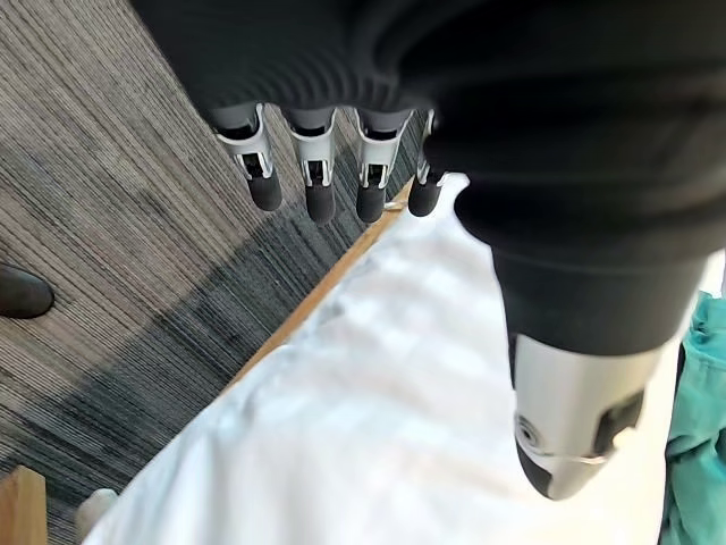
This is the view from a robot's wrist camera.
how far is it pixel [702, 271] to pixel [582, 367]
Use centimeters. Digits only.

2.4

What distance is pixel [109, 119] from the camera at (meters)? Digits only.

0.656

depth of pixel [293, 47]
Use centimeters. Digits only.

6.0

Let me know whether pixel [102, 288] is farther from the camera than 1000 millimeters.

no

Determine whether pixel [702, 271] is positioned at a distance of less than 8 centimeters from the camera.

yes

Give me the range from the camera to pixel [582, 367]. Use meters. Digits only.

0.067

